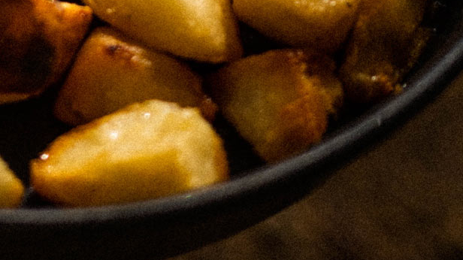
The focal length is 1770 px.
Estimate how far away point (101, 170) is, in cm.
30.1
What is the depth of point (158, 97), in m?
0.314
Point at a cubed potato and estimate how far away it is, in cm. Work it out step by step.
Position in the image: (131, 157)
Endpoints: (31, 176), (220, 140)
Size in pixels = √((220 - 31)² + (176 - 140)²) = 192 px
Physical size ≈ 3.3 cm
Distance from the camera = focal length · physical size / size in pixels = 1770 · 3.3 / 192 = 30.4 cm
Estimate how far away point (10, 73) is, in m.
0.307
